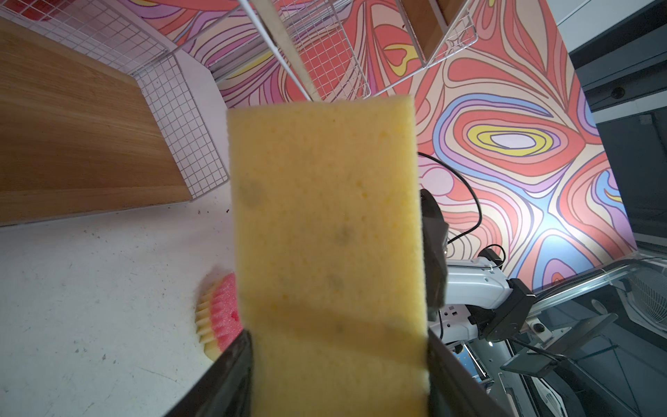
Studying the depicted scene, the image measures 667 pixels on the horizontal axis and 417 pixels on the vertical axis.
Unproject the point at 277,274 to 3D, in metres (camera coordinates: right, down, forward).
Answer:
(-0.021, 0.024, 0.085)

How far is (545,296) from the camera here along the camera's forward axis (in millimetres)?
703

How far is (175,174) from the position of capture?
350 mm

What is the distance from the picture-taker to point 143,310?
0.796 ft

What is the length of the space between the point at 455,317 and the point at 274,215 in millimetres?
399

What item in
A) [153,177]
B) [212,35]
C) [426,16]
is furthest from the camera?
[212,35]

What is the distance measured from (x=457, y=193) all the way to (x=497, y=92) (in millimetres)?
291

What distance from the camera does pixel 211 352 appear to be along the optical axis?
0.29 metres

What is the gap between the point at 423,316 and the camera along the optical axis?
0.08 m

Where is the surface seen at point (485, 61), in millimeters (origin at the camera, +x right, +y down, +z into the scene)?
(430, -384, 669)

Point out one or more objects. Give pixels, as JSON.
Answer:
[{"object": "upright sponge", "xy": [325, 235]}]

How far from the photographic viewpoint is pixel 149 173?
1.000ft

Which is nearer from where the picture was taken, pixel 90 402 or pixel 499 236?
pixel 90 402

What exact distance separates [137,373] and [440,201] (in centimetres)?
72.1

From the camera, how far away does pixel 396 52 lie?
0.69m

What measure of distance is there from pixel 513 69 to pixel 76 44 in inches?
36.56

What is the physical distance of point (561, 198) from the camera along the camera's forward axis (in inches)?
27.05

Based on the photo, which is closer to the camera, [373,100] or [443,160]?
[373,100]
